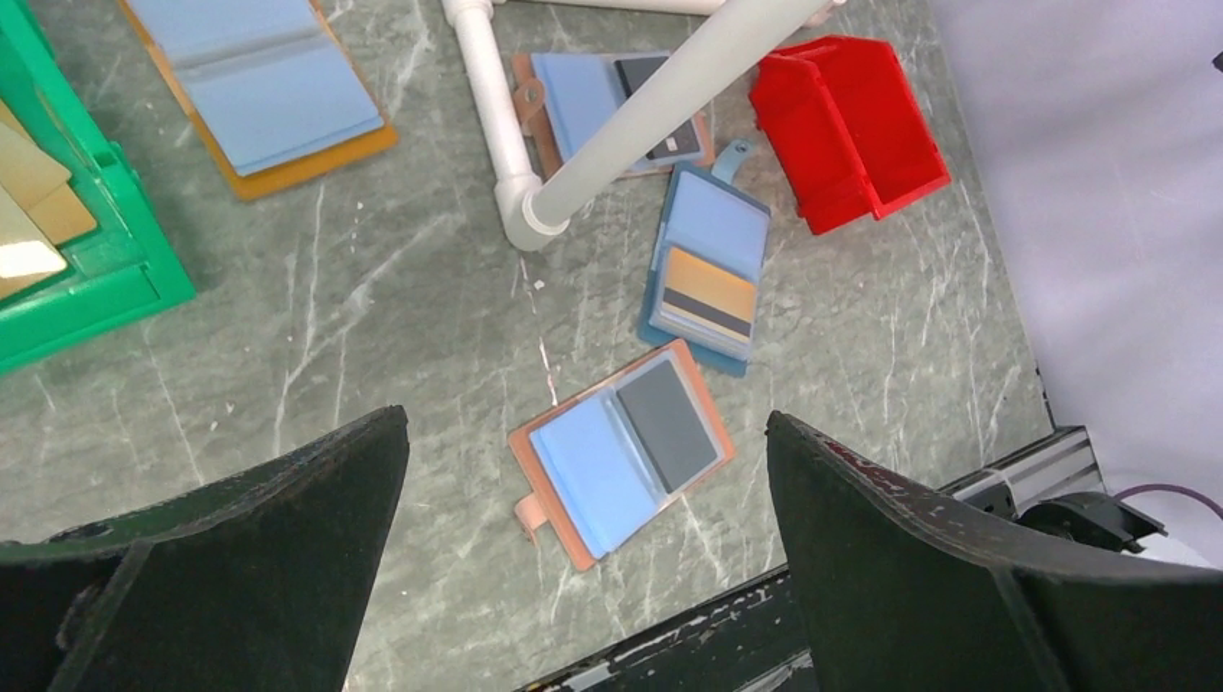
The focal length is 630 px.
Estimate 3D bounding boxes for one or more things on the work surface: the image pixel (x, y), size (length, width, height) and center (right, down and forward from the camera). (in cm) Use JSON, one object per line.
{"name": "blue and brown board", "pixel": [600, 463], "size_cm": [16.8, 10.3, 1.7], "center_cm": [0.8, 7.4, 44.4]}

